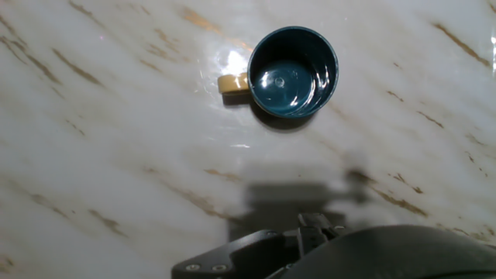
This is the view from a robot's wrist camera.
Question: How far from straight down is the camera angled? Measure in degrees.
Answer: 3°

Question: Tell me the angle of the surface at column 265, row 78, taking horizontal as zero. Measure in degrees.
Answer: 5°

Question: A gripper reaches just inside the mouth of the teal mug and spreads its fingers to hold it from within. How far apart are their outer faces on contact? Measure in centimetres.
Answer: 7.8cm

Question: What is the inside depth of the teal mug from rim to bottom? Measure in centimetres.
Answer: 10.2cm

